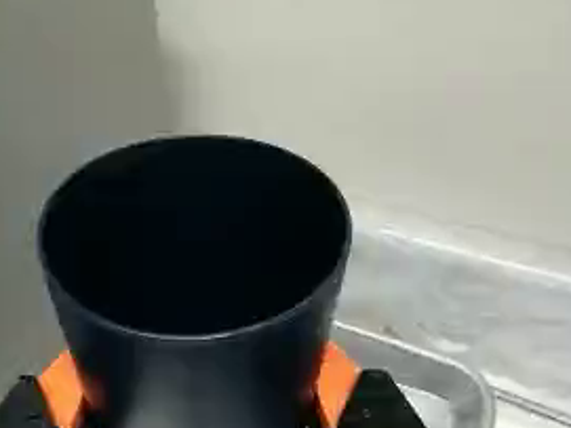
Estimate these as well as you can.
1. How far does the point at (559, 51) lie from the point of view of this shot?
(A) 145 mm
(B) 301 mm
(B)
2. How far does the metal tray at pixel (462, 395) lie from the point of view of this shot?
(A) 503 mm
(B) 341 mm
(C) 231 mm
(B)
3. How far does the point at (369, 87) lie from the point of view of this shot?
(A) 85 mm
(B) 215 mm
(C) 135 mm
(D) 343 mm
(D)
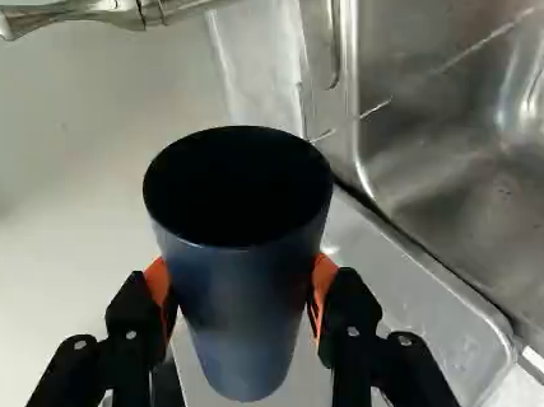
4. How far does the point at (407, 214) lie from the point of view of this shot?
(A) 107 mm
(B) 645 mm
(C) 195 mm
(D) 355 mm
(D)
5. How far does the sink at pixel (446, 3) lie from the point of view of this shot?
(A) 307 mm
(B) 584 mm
(A)
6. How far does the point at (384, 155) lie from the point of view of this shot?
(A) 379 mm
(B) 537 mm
(A)
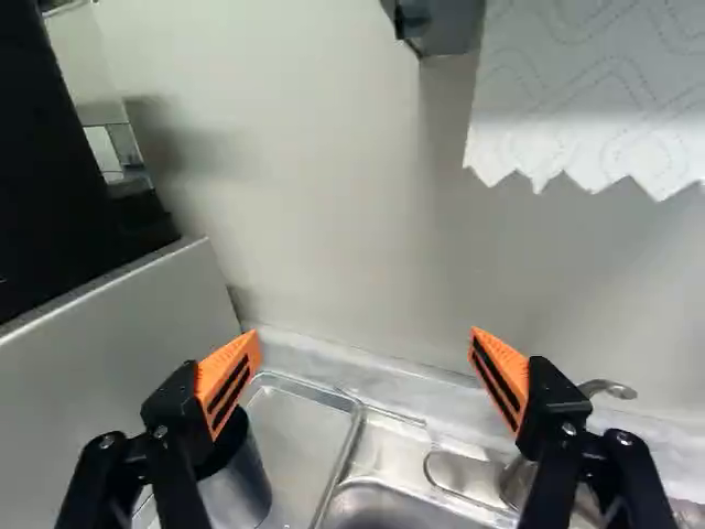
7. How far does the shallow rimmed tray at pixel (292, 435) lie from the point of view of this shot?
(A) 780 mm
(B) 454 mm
(B)
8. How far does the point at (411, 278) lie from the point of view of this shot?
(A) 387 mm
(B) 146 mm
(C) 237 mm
(A)
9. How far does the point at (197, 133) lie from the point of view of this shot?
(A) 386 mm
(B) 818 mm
(A)
